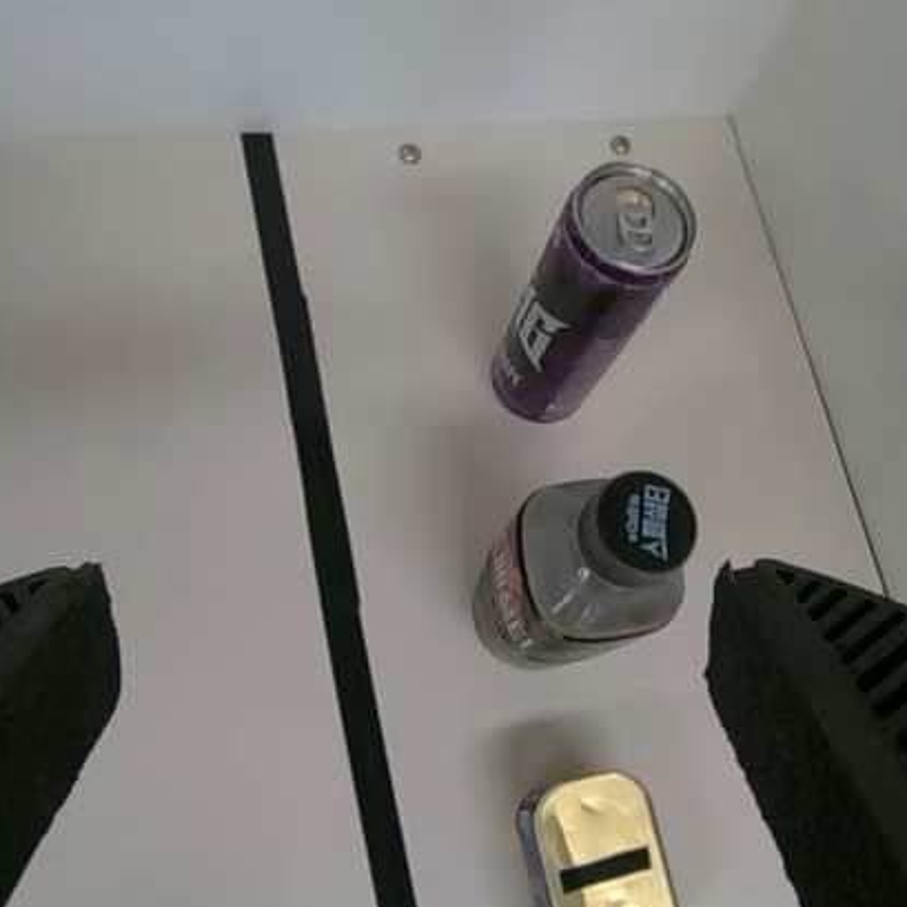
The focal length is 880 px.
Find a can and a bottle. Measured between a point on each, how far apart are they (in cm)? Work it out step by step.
Can: pixel (624, 231), depth ≈ 35.8 cm
Bottle: pixel (579, 577), depth ≈ 32.7 cm
Offset across the image ≈ 14.2 cm
Depth offset = 35.8 - 32.7 = 3.1 cm
Distance = sqrt(offset across the image^2 + depth offset^2) = sqrt(14.2^2 + 3.1^2) = 14.5 cm
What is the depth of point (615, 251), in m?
0.357
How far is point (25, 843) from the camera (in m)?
0.090
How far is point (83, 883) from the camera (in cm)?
38.5
